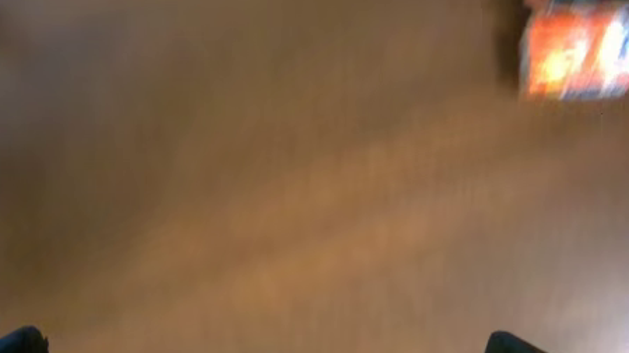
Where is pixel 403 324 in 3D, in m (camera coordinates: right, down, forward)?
(0.070, 0.119, 0.370)

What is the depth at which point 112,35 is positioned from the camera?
47.5 cm

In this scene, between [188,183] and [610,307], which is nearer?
[610,307]

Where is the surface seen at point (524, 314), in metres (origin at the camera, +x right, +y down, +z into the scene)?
(0.159, 0.106, 0.361)

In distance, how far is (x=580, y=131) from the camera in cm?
38.8

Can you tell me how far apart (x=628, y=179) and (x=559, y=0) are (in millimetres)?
148

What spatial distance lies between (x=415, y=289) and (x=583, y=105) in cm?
20.2

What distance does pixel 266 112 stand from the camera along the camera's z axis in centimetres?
42.8

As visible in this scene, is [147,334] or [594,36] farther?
[147,334]

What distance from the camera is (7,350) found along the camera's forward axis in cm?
7.4

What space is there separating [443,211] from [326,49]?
18.3 cm

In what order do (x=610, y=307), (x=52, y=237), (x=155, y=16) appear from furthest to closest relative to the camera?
(x=155, y=16), (x=52, y=237), (x=610, y=307)

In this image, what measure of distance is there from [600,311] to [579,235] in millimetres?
57

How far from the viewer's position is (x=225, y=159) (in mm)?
423

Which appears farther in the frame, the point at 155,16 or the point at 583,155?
the point at 155,16

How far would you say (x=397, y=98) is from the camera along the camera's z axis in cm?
41.5

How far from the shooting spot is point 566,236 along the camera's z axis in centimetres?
37.1

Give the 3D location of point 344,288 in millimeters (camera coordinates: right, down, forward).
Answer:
(24, 94, 382)

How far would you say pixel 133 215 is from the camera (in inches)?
16.62

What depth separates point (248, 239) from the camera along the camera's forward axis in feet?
1.319

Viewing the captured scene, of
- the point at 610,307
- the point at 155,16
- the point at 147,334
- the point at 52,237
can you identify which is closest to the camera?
the point at 610,307

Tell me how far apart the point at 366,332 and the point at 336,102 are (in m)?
0.202

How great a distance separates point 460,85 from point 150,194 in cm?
30.0
